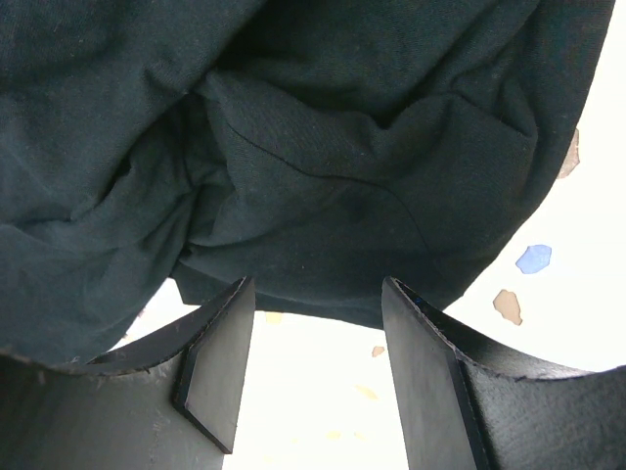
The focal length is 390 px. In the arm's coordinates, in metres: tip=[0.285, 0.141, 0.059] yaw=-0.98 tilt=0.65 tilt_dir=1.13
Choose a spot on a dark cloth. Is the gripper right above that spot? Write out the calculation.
Dark cloth: pixel (318, 149)
Where the gripper would land: (344, 257)
Offset right in the image: about -0.002 m
Offset up in the image: about 0.052 m
Image right, in the arm's axes = (cos(yaw), sin(yaw)) = (cos(-0.98), sin(-0.98)) = (0.557, -0.830)
Image up, in the arm's axes = (-sin(yaw), cos(yaw)) = (0.830, 0.557)
Move = offset right * image right + offset up * image up = -0.002 * (0.557, -0.830) + 0.052 * (0.830, 0.557) = (0.042, 0.031) m
New position = tip + move = (0.285, 0.141) + (0.042, 0.031) = (0.327, 0.172) m
Distance to move = sqrt(0.042^2 + 0.031^2) = 0.052 m
Lined up (within 0.02 m)? 0.052 >= 0.02, so no
